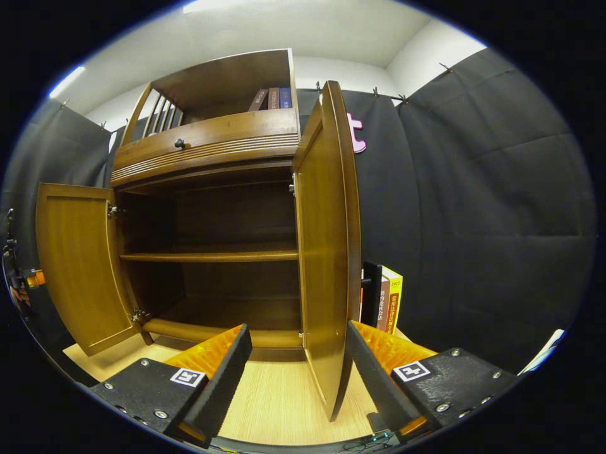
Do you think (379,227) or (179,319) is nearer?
(179,319)

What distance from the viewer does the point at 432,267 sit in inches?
36.67

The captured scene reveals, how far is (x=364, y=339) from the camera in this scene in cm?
11.1

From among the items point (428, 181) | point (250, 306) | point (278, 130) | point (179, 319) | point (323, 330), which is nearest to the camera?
point (323, 330)

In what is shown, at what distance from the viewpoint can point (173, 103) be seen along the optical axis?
2.300ft

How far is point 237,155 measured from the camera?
1.404ft

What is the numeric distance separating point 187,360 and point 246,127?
0.52 m

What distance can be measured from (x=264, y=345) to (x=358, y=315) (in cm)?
44.6

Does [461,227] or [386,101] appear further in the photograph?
[386,101]

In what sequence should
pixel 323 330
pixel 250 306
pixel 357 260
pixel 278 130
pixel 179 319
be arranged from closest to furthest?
pixel 357 260 < pixel 323 330 < pixel 278 130 < pixel 179 319 < pixel 250 306

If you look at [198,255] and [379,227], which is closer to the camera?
[198,255]

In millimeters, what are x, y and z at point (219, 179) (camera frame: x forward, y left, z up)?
(548, 243, 161)

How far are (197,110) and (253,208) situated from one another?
0.76 metres

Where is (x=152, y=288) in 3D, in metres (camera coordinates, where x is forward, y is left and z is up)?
(0.581, 0.571, -0.263)

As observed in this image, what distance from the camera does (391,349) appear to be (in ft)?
0.30

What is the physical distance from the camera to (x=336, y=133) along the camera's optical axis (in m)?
0.14

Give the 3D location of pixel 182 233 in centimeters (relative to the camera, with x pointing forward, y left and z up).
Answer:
(78.1, 52.8, -3.0)

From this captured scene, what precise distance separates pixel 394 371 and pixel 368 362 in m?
0.03

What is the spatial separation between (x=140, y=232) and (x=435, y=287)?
4.594 feet

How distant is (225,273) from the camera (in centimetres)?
79.1

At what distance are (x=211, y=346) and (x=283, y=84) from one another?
41.54 inches

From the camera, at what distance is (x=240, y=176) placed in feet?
1.74

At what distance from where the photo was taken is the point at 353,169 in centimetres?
14.3
